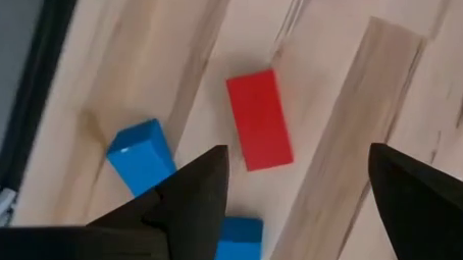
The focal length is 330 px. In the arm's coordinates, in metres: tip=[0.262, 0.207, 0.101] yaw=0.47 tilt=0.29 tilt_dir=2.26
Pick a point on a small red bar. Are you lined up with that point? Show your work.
Small red bar: pixel (260, 118)
Spot straight below the gripper: (299, 117)
Offset right in the image ≈ -0.025 m
Offset up in the image ≈ 0.000 m
Image right, in the arm's axes = (cos(yaw), sin(yaw)) = (cos(0.47), sin(0.47)) = (0.892, 0.453)
Image up, in the arm's axes = (-sin(yaw), cos(yaw)) = (-0.453, 0.892)
Move = offset right * image right + offset up * image up = -0.025 * (0.892, 0.453) + 0.000 * (-0.453, 0.892) = (-0.022, -0.011) m
New position = tip + move = (0.262, 0.207) + (-0.022, -0.011) = (0.240, 0.196) m
Distance to move = sqrt((-0.022)^2 + (-0.011)^2) = 0.025 m
Lined up (within 0.02 m)? 0.025 >= 0.02, so no
